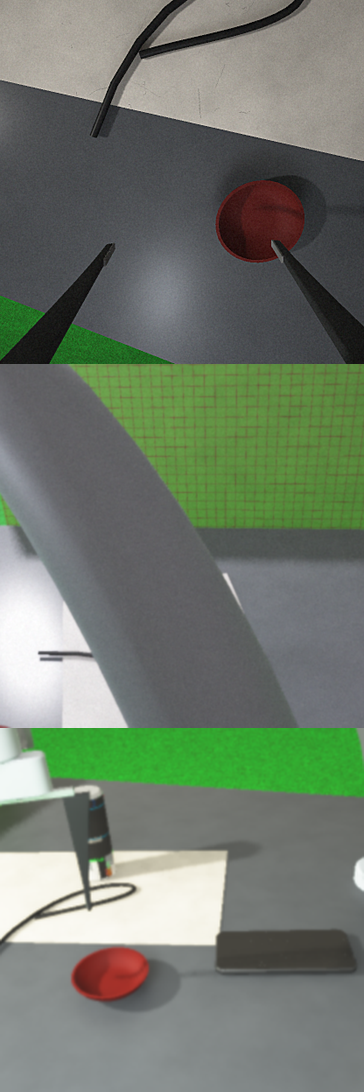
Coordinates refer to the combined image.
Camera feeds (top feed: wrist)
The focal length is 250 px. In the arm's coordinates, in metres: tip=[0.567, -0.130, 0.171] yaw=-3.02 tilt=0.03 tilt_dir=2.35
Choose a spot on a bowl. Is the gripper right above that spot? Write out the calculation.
Bowl: pixel (259, 221)
Spot straight below the gripper: (190, 196)
Offset right in the image ≈ 0.069 m
Offset up in the image ≈ -0.027 m
Image right, in the arm's axes = (cos(yaw), sin(yaw)) = (cos(-3.02), sin(-3.02)) = (-0.993, -0.121)
Image up, in the arm's axes = (-sin(yaw), cos(yaw)) = (0.121, -0.993)
Move = offset right * image right + offset up * image up = 0.069 * (-0.993, -0.121) + (-0.027) * (0.121, -0.993) = (-0.072, 0.018) m
Goal = tip + move = (0.567, -0.130) + (-0.072, 0.018) = (0.495, -0.112) m
Distance to move = sqrt((-0.072)^2 + 0.018^2) = 0.074 m
Lined up (within 0.02 m)? 0.074 >= 0.02, so no
